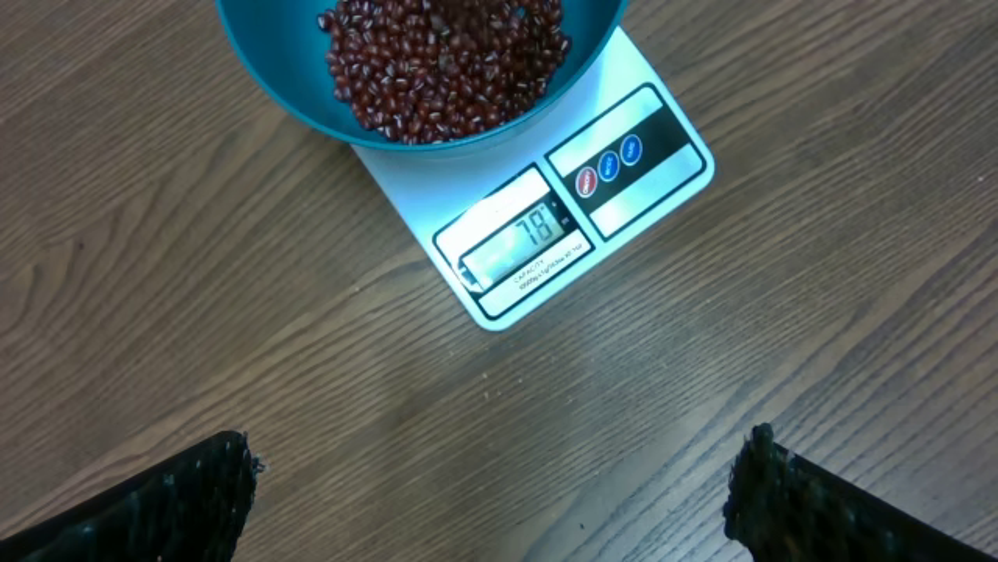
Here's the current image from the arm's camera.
The blue bowl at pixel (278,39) - up or down from the tool axis in the wrist image?
Answer: Up
Are my fingertips within 0.1 meters of the display at pixel (535,231)? Reply YES or NO.
Answer: NO
Which way should the end effector shift to line up with the blue bowl, left or right?
Answer: Left
